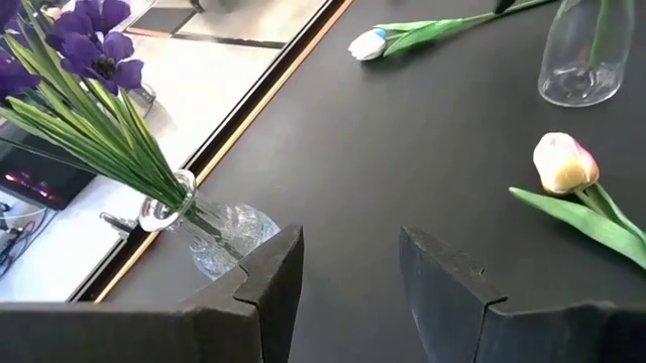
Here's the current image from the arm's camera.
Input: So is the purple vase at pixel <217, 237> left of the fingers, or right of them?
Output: left
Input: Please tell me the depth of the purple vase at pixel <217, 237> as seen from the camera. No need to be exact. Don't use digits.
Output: twenty-five centimetres
